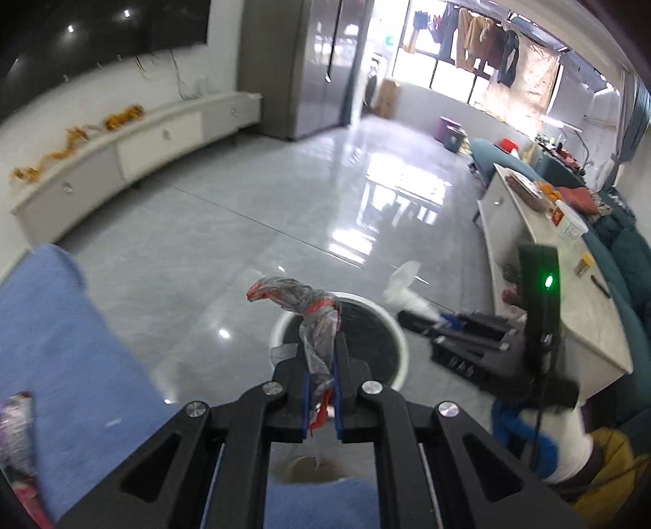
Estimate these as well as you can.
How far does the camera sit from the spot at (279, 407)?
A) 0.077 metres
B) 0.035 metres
A
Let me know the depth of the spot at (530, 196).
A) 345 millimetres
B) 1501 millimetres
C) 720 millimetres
C
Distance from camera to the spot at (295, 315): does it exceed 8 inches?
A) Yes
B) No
A
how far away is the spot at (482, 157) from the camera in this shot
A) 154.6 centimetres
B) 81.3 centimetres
A
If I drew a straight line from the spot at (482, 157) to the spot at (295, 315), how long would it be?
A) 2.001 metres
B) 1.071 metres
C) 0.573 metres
A
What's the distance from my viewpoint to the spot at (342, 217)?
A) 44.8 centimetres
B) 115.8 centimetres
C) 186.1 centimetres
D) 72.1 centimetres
B
